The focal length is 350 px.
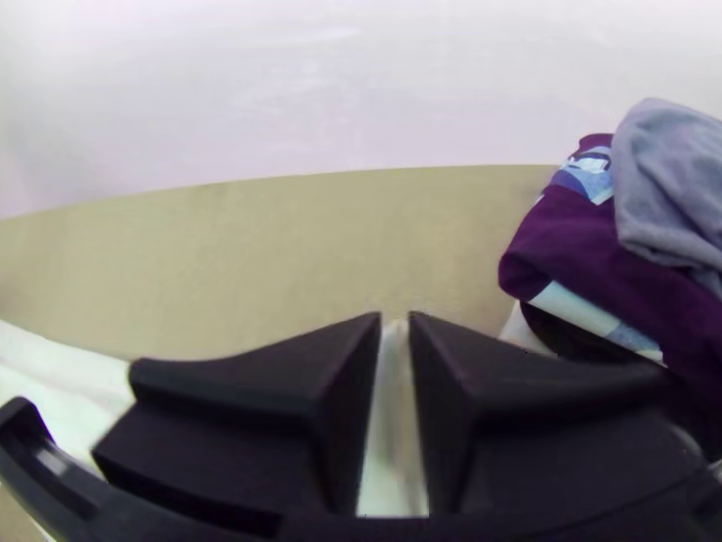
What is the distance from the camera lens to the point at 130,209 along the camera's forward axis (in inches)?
12.49

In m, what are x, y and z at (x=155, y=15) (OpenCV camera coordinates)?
(-0.250, -0.277, 0.260)

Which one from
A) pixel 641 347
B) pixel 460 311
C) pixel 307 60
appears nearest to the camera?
pixel 641 347

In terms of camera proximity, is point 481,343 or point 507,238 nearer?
point 481,343

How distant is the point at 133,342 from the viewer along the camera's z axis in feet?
0.761

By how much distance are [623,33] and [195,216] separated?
1.738ft

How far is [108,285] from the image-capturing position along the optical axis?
0.264 m

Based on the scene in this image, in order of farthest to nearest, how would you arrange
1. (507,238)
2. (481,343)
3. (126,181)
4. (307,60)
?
(126,181) → (307,60) → (507,238) → (481,343)

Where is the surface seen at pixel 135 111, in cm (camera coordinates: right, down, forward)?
(-32.3, -20.6, 36.7)

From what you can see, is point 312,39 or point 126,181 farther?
point 126,181

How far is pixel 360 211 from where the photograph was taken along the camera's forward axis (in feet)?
0.925

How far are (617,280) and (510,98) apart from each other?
1.112ft

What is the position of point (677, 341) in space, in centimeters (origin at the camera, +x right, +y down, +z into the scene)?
(11.9, 3.3, 8.9)

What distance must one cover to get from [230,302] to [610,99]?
0.504 metres

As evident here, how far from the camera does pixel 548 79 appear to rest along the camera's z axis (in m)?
0.324

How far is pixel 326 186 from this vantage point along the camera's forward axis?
30.3cm

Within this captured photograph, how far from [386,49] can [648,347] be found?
0.358m

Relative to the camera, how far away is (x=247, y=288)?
0.824ft

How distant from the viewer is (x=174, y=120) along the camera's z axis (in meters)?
0.386

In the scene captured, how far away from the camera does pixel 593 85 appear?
0.319 metres

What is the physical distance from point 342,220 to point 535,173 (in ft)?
0.621

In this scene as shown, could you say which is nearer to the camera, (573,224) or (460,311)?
(573,224)

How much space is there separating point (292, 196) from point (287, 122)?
0.506 ft
